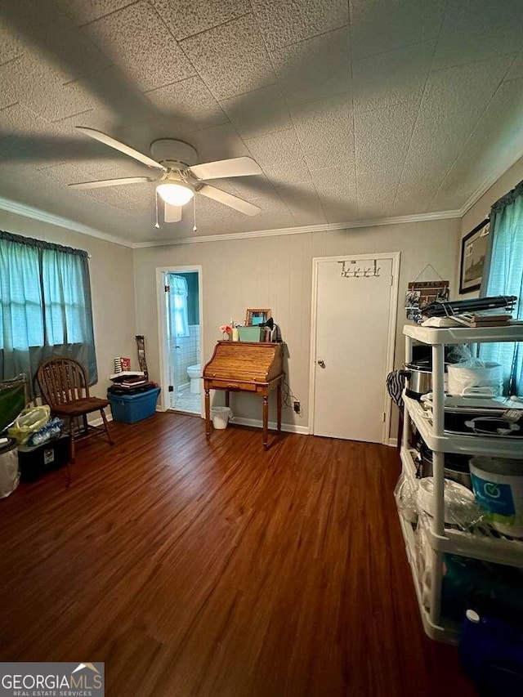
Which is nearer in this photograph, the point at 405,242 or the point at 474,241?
the point at 474,241

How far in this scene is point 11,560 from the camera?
1479 millimetres

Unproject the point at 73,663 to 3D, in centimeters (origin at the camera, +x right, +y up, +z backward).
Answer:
(-74, -124, -103)

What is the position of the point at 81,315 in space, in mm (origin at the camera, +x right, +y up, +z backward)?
(-2152, 390, -3111)

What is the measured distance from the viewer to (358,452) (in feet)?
9.05

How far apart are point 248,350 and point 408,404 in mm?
1881

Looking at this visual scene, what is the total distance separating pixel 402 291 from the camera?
2736 mm

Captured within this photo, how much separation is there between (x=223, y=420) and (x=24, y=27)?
3.17 m

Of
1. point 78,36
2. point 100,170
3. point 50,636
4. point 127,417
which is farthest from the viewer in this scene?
point 127,417

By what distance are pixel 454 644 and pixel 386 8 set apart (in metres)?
2.40

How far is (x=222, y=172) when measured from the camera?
4.73 feet

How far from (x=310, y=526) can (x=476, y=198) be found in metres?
2.83

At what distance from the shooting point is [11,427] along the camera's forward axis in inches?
87.1

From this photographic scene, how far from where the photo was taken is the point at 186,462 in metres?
2.54

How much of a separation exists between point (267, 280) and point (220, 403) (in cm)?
177

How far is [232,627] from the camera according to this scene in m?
1.16

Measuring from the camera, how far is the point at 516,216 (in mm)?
1448

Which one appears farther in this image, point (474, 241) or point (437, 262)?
point (437, 262)

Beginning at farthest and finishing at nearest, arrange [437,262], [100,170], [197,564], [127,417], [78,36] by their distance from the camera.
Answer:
1. [127,417]
2. [437,262]
3. [100,170]
4. [197,564]
5. [78,36]

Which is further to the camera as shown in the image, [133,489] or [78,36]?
[133,489]

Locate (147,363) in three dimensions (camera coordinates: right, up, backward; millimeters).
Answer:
(-1723, -222, -3938)

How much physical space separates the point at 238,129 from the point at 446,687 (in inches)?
104

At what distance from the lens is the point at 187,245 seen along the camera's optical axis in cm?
353
